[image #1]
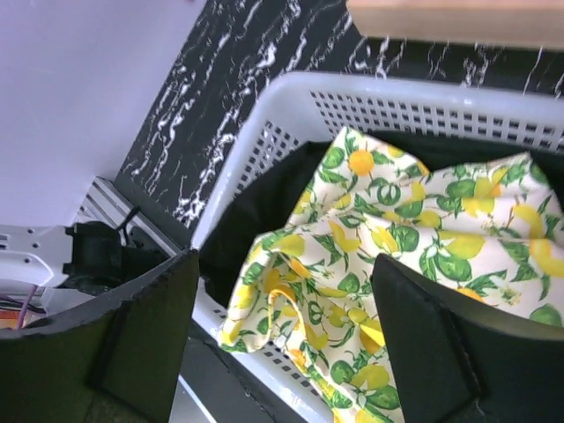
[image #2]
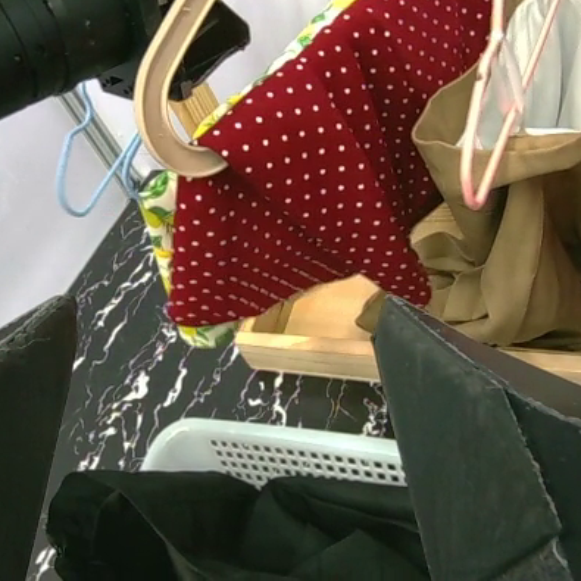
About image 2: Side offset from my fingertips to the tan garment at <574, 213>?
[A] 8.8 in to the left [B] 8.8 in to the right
B

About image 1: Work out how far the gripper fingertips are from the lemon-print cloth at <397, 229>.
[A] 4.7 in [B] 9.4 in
A

